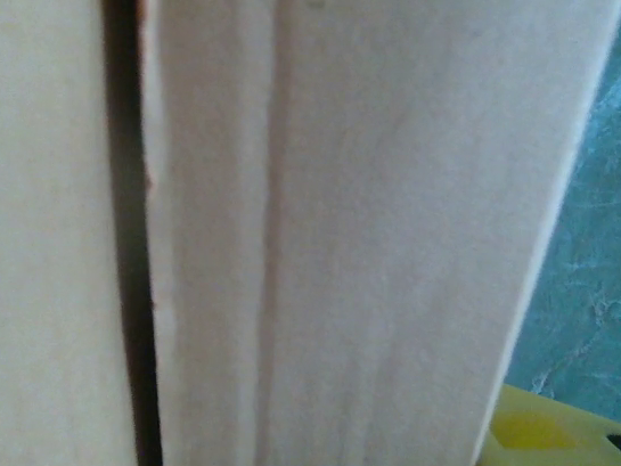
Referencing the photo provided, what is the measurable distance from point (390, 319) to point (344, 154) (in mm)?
20

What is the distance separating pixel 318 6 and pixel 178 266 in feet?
0.10

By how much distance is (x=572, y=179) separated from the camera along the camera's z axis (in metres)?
0.15

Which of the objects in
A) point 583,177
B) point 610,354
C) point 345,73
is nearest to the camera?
point 345,73

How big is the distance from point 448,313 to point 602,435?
0.120ft

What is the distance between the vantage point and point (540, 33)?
0.04 metres

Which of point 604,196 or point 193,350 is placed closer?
point 193,350

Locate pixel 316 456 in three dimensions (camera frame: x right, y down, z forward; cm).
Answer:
(0.1, 2.9, 5.9)

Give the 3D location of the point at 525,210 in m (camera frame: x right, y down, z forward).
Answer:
(0.023, -0.002, 0.047)

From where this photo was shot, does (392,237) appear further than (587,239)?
No

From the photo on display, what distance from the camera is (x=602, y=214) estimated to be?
15.1 centimetres

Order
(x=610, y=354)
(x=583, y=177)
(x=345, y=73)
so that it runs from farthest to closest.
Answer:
(x=610, y=354) > (x=583, y=177) > (x=345, y=73)

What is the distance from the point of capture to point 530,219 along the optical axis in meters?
0.05

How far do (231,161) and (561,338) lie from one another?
0.539ft

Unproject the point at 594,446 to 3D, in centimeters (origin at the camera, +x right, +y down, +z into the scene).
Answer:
(3.9, 3.0, 6.4)

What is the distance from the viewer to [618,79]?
0.14 metres

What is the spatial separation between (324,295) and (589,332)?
154 mm

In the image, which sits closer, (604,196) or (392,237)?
(392,237)

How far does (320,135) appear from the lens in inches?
1.71

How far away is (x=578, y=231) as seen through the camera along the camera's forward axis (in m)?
0.15

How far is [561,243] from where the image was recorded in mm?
155

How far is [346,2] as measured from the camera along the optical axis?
0.04 metres
